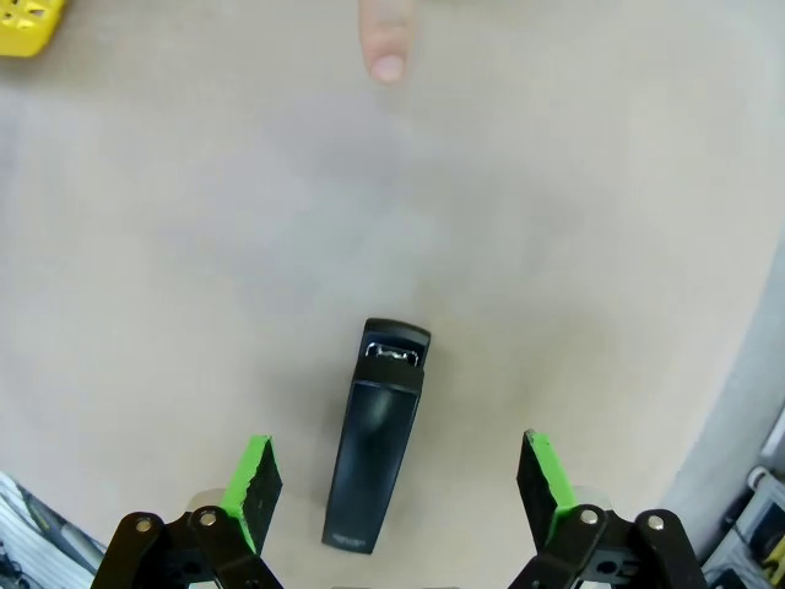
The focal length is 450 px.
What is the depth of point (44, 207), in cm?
21.9
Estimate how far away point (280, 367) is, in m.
0.228
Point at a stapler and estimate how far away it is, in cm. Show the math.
Location: (378, 437)
Edges: (342, 429), (406, 444)
Span in pixels = sqrt((406 - 342)^2 + (444 - 429)^2) = 66 px
Real span: about 2.6 cm
Depth = focal length * real span / span in pixels = 450 * 2.6 / 66 = 17.7 cm
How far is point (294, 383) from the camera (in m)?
0.229
